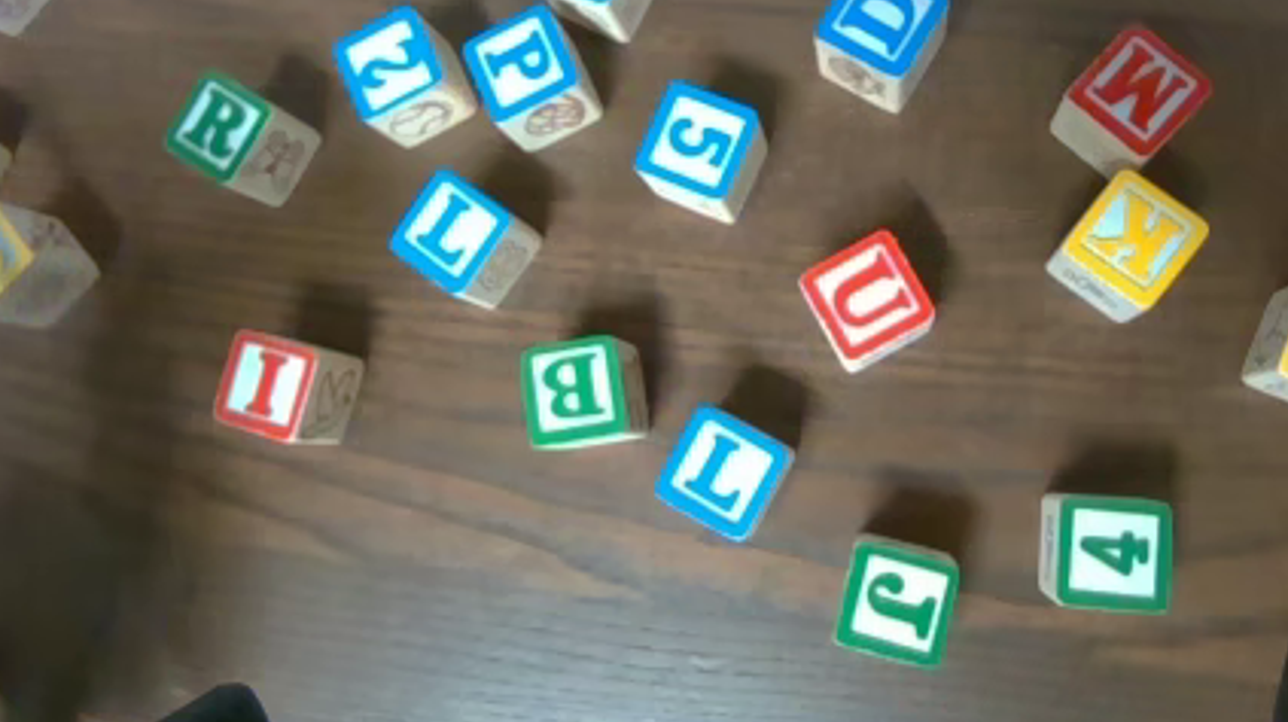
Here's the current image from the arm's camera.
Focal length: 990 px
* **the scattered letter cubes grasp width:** 1.2 in.
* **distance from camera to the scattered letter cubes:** 11.3 in.
